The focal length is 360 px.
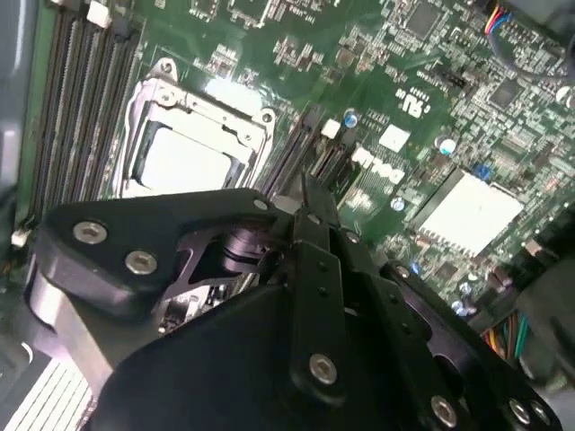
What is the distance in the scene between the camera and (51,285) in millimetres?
70

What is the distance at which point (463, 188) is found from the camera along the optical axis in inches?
7.82

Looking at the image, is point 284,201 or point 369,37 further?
point 369,37

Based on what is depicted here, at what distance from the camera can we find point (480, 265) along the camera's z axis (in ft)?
0.777

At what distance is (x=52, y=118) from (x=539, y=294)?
29.3 centimetres

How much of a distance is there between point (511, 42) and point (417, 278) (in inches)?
5.04

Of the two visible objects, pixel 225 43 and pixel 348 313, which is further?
pixel 225 43

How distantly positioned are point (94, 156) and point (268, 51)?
116mm

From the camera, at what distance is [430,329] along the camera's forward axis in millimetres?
107

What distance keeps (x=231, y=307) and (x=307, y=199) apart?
0.240 ft

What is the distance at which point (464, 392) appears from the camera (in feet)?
0.305

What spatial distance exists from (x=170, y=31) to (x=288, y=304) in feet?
0.492

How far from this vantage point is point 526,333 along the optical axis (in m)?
0.223

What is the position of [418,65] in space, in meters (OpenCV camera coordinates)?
(0.065, -0.073, 0.174)

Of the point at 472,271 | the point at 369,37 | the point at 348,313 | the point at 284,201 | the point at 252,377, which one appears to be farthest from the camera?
the point at 472,271

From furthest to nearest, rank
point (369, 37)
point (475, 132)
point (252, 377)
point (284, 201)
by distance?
point (475, 132), point (369, 37), point (284, 201), point (252, 377)

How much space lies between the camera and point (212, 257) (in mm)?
111

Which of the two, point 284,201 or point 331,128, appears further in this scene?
point 331,128

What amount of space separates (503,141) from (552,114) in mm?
25

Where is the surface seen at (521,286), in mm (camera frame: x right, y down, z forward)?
(152, 48, 228)

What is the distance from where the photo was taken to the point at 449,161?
0.200 meters

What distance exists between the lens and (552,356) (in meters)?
0.202

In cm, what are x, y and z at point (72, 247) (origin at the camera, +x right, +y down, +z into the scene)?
(-4.2, 0.7, 6.9)
